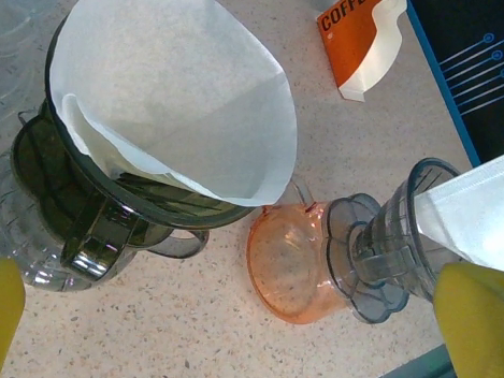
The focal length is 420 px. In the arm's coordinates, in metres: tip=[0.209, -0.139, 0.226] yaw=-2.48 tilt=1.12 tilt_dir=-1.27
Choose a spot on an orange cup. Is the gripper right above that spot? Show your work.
Orange cup: pixel (291, 265)
Going straight down, the gripper lands at: (14, 336)
Gap right in the picture ≈ 0.227 m
Gap up in the picture ≈ 0.072 m
Picture right, in the arm's axes = (cos(yaw), sin(yaw)) = (cos(-2.48), sin(-2.48)) = (-0.789, -0.614)
Picture up, in the arm's axes = (-sin(yaw), cos(yaw)) = (0.614, -0.789)
Move = gap right · picture right + gap up · picture up = 0.227 · (-0.789, -0.614) + 0.072 · (0.614, -0.789) = (-0.135, -0.196) m
New position = tip + move = (0.209, -0.139) + (-0.135, -0.196) = (0.074, -0.335) m
Length of the move = √((-0.135)² + (-0.196)²) = 0.238 m
Lined up (within 0.02 m)? 0.238 ≥ 0.02, so no
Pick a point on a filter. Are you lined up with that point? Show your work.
Filter: pixel (501, 217)
Going straight down, the gripper lands at: (14, 336)
Gap right in the picture ≈ 0.183 m
Gap up in the picture ≈ 0.055 m
Picture right, in the arm's axes = (cos(yaw), sin(yaw)) = (cos(-2.48), sin(-2.48)) = (-0.789, -0.614)
Picture up, in the arm's axes = (-sin(yaw), cos(yaw)) = (0.614, -0.789)
Move = gap right · picture right + gap up · picture up = 0.183 · (-0.789, -0.614) + 0.055 · (0.614, -0.789) = (-0.111, -0.156) m
New position = tip + move = (0.209, -0.139) + (-0.111, -0.156) = (0.098, -0.295) m
Length of the move = √((-0.111)² + (-0.156)²) = 0.191 m
Lined up (within 0.02 m)? 0.191 ≥ 0.02, so no
